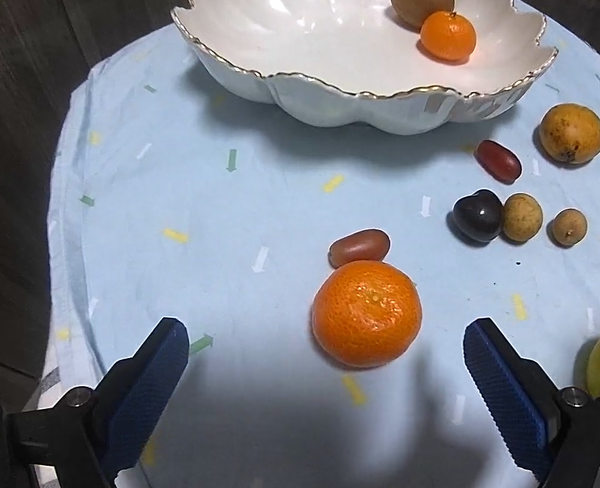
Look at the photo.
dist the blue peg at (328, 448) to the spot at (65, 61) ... Blue peg not visible.
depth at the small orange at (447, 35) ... 23.7 cm.
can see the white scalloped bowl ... Yes.
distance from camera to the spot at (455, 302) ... 16.9 cm.
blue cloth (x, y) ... (235, 221)
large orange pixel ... (365, 314)
